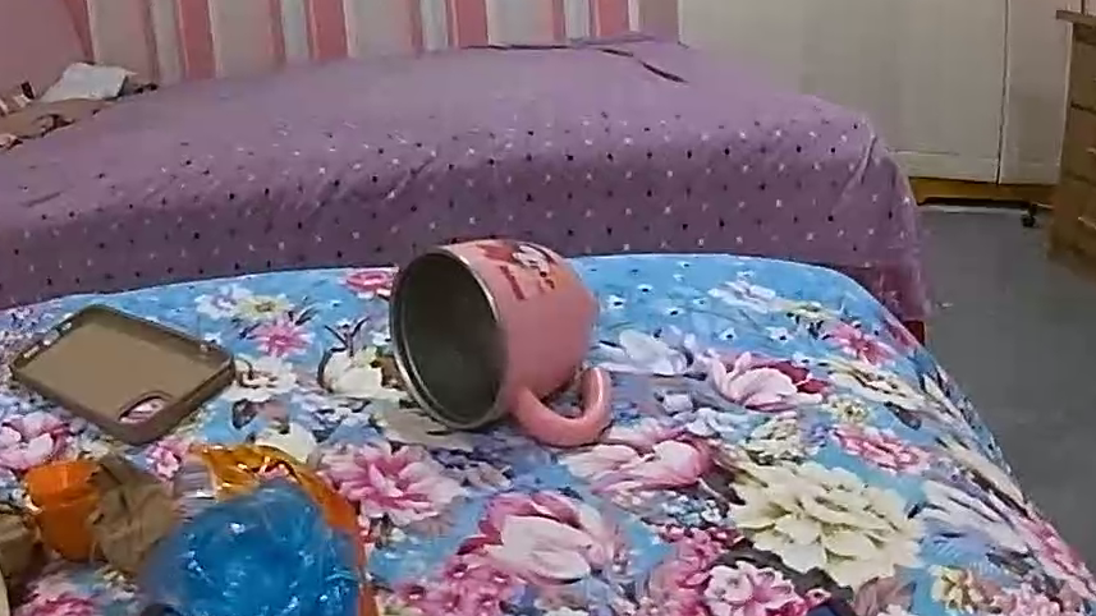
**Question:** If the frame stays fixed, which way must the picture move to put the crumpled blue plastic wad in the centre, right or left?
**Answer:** right

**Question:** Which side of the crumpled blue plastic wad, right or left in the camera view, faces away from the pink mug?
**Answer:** left

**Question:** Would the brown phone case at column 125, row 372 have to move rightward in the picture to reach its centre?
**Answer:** yes

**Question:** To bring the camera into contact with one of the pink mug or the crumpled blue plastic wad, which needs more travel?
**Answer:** the pink mug

